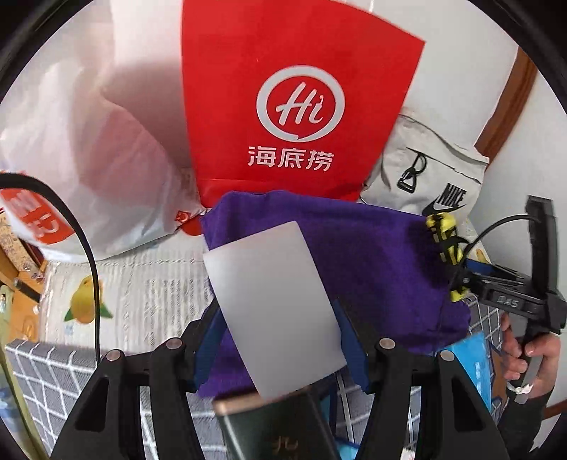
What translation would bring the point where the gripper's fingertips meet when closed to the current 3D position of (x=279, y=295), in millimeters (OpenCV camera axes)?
(0, -12, -34)

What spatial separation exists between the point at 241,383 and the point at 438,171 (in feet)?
1.25

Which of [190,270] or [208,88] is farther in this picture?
[190,270]

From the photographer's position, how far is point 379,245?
0.29m

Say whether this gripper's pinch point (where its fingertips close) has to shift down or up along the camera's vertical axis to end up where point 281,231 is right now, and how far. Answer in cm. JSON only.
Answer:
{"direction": "up", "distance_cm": 4.2}

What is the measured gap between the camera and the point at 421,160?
0.26m

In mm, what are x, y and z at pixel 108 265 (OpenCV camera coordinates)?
(-218, 26, 214)

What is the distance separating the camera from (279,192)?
0.27 metres

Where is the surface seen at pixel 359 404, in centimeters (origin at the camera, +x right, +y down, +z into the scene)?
(8.6, 17.2, 17.7)

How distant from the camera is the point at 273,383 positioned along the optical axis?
85mm

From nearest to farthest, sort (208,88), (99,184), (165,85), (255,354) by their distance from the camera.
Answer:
(255,354)
(99,184)
(208,88)
(165,85)

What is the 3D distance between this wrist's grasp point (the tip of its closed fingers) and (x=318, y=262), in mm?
140

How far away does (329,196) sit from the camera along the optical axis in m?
0.28

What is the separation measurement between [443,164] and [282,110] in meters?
0.27

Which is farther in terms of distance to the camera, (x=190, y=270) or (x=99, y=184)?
(x=190, y=270)

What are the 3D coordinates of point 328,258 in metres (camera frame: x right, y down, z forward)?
(0.061, 0.016, 0.268)

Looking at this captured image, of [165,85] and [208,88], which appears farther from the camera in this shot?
[165,85]

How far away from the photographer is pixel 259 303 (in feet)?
0.31

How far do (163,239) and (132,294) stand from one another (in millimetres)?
81

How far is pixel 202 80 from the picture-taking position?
0.14 metres

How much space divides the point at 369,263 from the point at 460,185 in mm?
247

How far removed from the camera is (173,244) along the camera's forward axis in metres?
0.25

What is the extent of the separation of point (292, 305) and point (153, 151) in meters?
0.21

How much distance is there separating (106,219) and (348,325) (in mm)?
214

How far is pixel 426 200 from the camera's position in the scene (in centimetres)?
28.7

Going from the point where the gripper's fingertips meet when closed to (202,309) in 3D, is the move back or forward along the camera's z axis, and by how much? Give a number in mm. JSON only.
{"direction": "forward", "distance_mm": 85}

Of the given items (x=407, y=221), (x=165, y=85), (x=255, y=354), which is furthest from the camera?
(x=407, y=221)
